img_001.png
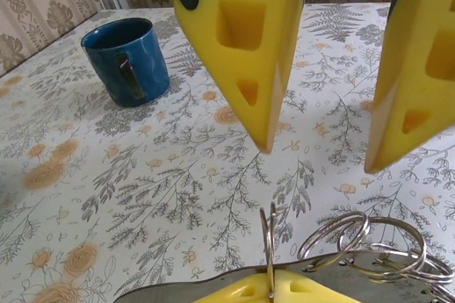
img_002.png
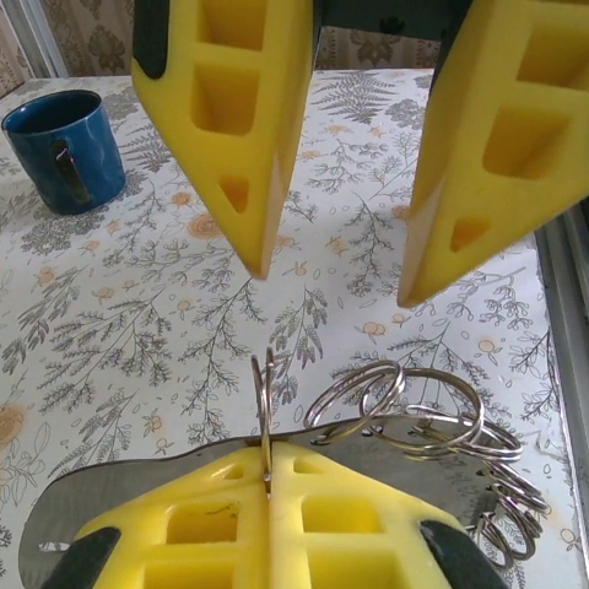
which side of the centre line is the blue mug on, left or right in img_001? Left
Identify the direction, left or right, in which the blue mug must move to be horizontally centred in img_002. Right
